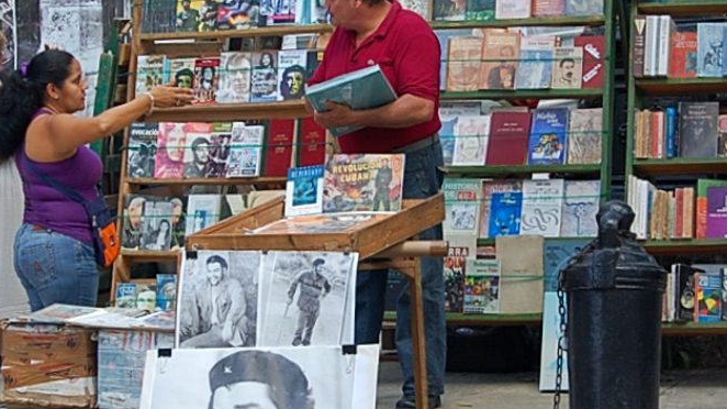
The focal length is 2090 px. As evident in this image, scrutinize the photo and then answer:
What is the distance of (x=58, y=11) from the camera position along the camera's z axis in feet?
59.1

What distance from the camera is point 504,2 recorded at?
9.77m

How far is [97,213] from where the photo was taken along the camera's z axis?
898 cm

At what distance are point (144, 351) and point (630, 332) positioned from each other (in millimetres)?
1850

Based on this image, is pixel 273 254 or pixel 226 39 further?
pixel 226 39

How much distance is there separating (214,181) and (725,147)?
92.2 inches

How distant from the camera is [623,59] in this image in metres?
9.76

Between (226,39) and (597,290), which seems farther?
(226,39)

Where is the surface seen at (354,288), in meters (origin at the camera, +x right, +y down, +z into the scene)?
(-0.03, 0.30, 7.35)

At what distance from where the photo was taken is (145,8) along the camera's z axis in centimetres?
1009

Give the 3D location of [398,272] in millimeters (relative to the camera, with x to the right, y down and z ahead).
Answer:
(137, 268, 8285)

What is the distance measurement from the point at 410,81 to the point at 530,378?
1.92 metres

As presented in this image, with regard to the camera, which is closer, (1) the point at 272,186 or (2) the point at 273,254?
(2) the point at 273,254

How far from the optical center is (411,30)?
8.57 meters

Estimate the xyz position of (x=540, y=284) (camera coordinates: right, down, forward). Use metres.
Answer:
(0.80, 0.36, 9.49)

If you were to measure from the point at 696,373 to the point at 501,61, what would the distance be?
68.3 inches

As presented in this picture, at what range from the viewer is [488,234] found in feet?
31.6

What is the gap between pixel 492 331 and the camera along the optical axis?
389 inches

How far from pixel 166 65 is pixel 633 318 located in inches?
115

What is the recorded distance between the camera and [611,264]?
8010 millimetres

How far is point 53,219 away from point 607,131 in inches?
99.6
